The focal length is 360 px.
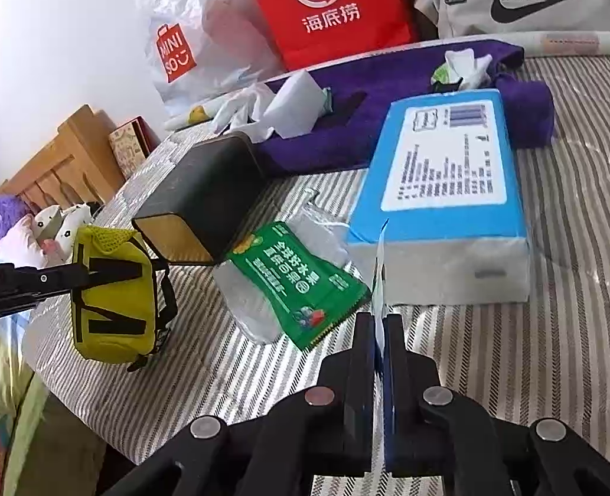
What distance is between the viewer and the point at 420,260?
169mm

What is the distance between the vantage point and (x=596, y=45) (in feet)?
0.975

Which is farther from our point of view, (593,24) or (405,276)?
(593,24)

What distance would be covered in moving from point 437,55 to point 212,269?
1.198 feet

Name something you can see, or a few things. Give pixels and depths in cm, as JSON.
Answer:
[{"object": "white plastic bag", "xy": [187, 24], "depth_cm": 50.9}, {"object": "green packet", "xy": [300, 285], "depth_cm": 24.7}, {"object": "blue tissue pack", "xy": [440, 172], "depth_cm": 18.3}, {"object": "yellow pouch", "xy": [113, 296], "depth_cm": 25.9}]

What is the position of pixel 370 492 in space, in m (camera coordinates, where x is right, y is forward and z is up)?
(0.025, 0.145, -0.119)

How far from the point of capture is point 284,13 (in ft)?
1.667

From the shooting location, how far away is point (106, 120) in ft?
3.197

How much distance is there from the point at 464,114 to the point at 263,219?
197 millimetres

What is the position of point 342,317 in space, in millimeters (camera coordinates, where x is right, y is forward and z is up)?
(22, 218, -43)

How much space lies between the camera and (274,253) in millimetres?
278

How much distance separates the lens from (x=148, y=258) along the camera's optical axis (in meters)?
0.278

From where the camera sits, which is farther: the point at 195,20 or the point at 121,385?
the point at 195,20

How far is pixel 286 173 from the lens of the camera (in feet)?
1.183

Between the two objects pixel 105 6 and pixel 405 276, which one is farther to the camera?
pixel 105 6

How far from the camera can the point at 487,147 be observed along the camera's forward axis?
18.2cm

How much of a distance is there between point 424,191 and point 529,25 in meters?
0.385

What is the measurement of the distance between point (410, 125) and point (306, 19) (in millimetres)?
404
